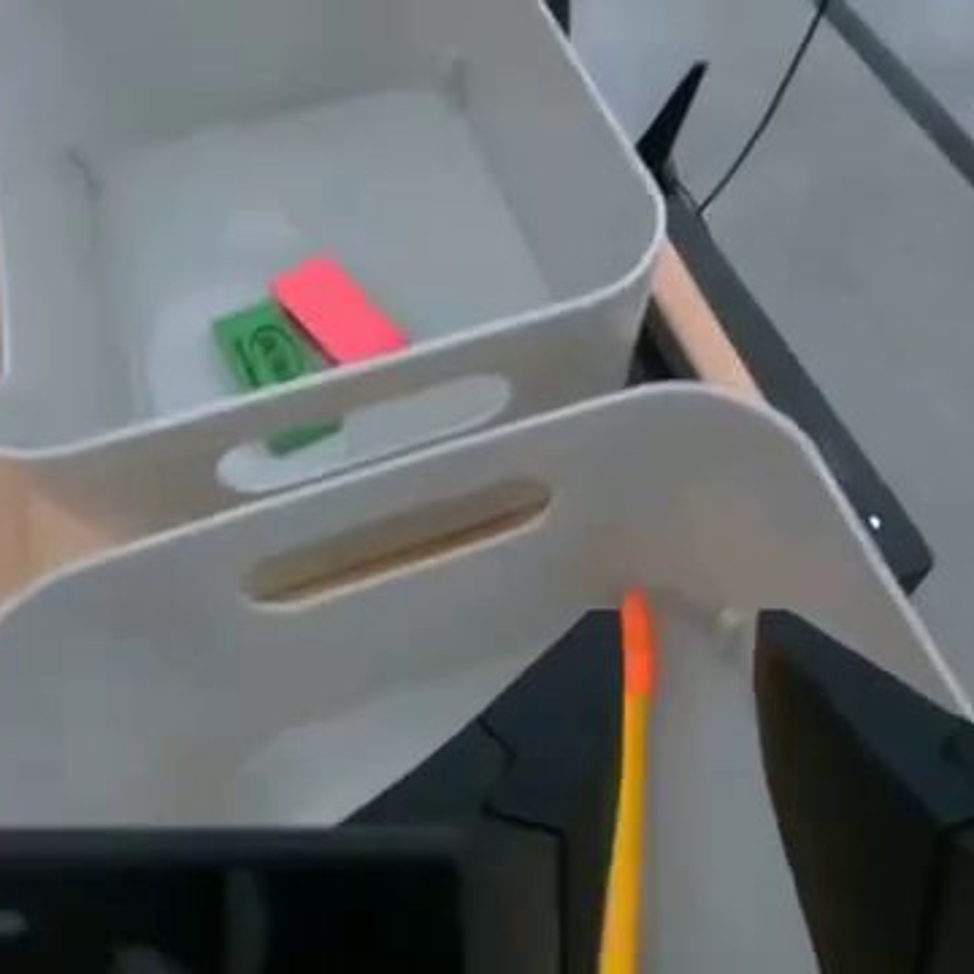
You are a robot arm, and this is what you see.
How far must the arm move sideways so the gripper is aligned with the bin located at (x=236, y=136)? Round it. Roughly 14 cm left.
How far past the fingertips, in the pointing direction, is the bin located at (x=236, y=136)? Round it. Approx. 23 cm.
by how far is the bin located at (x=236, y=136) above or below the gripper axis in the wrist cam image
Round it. Go 7 cm up.
